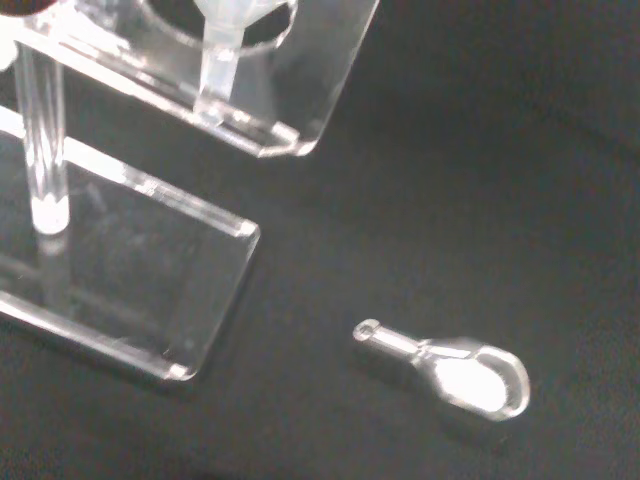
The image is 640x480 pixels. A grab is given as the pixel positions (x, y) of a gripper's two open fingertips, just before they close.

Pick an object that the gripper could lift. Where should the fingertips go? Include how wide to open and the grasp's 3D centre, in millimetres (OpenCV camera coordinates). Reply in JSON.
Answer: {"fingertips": [[465, 427], [473, 325]], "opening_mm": 62, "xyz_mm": [85, 77, 355]}

